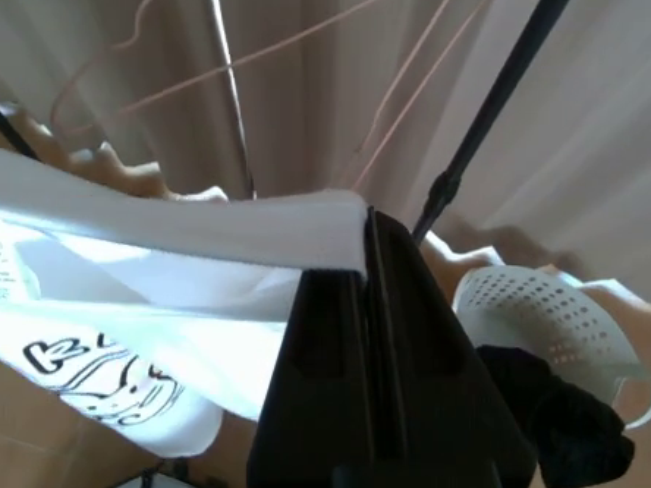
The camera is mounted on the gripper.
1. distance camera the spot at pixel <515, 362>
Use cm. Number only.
119.7
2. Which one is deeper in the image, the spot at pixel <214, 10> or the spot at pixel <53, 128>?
spot at pixel <53, 128>
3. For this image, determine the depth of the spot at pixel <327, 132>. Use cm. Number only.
103.0
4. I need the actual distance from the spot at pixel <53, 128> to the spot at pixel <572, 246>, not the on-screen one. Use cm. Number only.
145.8
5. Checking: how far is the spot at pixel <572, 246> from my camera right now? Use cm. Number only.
122.2
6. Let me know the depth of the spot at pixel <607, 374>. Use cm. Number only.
108.9
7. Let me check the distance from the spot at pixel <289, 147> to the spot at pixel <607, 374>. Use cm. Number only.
91.3
